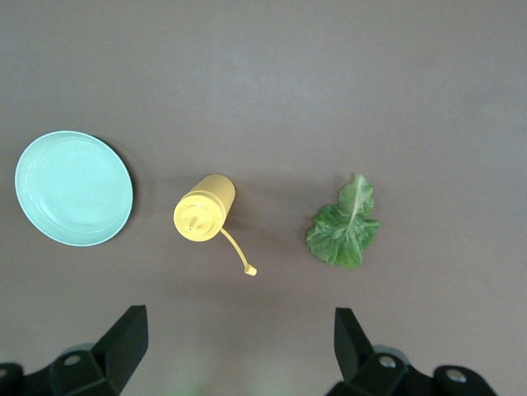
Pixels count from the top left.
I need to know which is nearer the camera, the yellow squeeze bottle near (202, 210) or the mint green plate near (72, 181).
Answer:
The yellow squeeze bottle, by the look of it.
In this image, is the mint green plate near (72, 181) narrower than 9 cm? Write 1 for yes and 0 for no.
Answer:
0
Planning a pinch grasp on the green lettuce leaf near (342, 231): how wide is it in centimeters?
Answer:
My estimate is 10.5 cm.
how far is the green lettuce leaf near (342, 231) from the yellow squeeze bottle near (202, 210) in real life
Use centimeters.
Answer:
27.1 cm
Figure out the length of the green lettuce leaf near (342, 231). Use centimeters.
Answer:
Approximately 15.9 cm.
